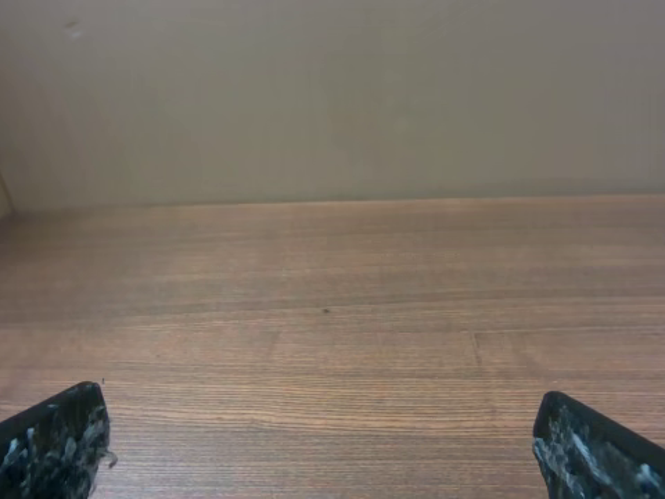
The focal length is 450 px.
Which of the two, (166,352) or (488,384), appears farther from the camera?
(166,352)

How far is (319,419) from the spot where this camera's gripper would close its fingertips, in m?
0.225

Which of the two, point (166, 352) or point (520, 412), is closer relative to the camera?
point (520, 412)

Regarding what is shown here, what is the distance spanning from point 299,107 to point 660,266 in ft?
1.448

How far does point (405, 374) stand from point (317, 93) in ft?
1.264

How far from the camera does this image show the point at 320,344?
371 mm

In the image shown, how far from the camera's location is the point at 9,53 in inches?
22.59

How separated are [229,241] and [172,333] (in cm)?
17.0

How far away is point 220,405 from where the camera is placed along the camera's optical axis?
0.320m

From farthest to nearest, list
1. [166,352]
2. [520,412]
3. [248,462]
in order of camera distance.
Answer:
[166,352] > [520,412] > [248,462]

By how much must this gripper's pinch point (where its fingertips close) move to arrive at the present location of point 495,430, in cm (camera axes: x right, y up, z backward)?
(10.7, -8.3, -19.5)

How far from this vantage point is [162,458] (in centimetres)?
28.4

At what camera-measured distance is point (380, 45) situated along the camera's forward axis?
544 mm

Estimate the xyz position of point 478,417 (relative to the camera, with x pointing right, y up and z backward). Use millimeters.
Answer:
(98, -112, -299)

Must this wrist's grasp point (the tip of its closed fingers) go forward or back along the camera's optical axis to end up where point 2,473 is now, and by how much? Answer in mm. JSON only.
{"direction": "back", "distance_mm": 30}

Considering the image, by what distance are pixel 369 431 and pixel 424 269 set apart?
0.684 ft

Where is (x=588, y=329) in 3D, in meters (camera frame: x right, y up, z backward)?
(0.210, -0.065, -0.368)

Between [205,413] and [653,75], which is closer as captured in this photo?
[205,413]

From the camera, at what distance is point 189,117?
0.600 meters

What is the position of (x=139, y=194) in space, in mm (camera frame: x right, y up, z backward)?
(-285, 81, -658)

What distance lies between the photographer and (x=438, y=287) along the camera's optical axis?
435 mm

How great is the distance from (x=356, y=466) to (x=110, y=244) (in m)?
0.428

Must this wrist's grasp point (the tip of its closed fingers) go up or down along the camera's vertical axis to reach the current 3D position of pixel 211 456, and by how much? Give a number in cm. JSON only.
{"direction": "down", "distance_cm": 9.8}

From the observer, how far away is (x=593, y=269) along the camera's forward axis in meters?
0.445

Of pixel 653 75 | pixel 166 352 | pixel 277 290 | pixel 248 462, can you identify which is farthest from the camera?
pixel 653 75

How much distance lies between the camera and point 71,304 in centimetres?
44.4

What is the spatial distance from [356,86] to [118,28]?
30.5 cm
